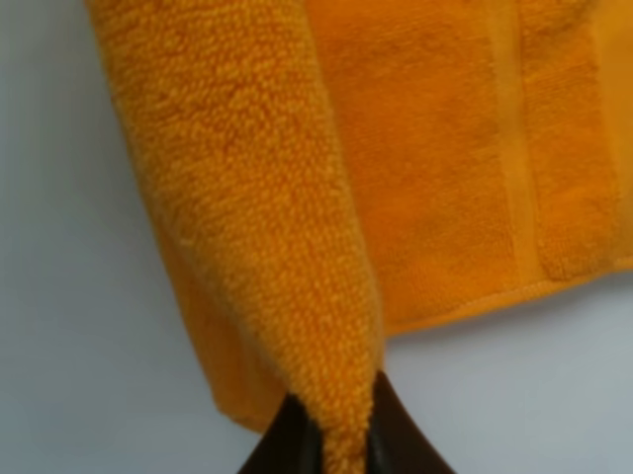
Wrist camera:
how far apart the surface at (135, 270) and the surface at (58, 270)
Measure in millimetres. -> 27 mm
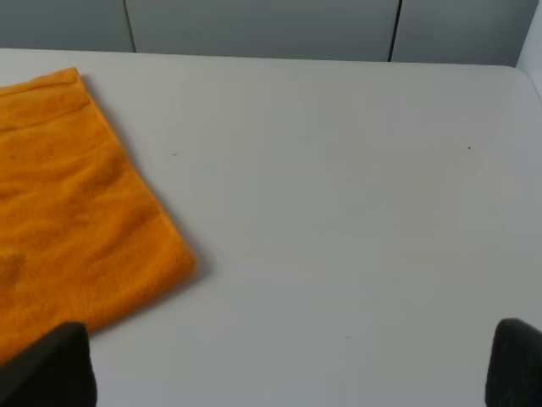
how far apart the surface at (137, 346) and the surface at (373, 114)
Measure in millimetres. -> 360 mm
